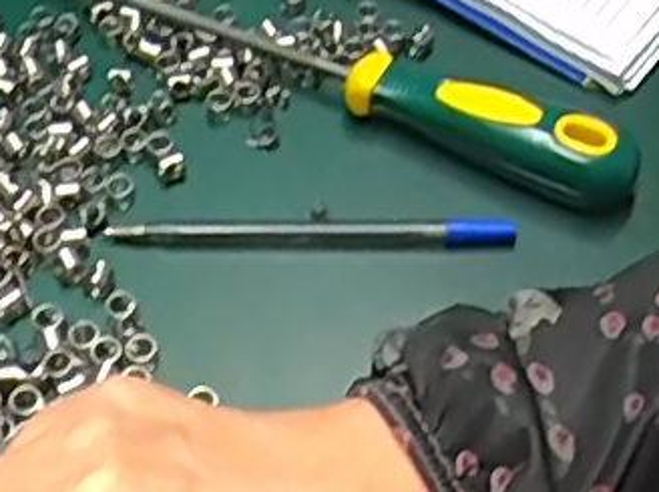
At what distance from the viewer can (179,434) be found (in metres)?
0.26

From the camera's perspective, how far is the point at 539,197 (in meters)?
0.40

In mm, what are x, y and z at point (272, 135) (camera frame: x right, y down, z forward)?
(-22, -42, 421)

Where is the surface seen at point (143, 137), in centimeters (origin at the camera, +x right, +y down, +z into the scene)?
(-6.9, -4.0, 41.5)

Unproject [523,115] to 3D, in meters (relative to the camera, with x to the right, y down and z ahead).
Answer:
(0.068, -0.046, 0.396)

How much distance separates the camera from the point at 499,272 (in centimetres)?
39.6

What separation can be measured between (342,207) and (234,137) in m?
0.05

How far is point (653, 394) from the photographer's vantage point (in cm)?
28.5

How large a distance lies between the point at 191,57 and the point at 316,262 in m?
0.10

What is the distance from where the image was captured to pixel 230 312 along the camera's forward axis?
1.285 feet

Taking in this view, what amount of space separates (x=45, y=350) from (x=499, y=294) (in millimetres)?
156

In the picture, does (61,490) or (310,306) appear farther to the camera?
(310,306)

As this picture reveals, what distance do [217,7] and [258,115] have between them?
5.6 cm

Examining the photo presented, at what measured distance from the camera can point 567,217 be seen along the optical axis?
404 mm

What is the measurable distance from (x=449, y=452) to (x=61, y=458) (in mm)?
93

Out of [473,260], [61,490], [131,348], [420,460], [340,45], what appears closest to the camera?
[61,490]

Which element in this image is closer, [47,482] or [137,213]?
[47,482]

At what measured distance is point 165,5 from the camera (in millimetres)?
444

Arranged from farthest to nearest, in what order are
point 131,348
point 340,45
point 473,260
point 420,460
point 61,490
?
point 340,45
point 473,260
point 131,348
point 420,460
point 61,490

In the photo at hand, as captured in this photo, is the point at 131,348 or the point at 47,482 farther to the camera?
the point at 131,348

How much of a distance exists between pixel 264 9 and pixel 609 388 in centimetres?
23.5

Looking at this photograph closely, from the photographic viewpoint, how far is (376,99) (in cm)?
41.5

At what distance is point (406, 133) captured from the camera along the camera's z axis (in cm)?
41.8
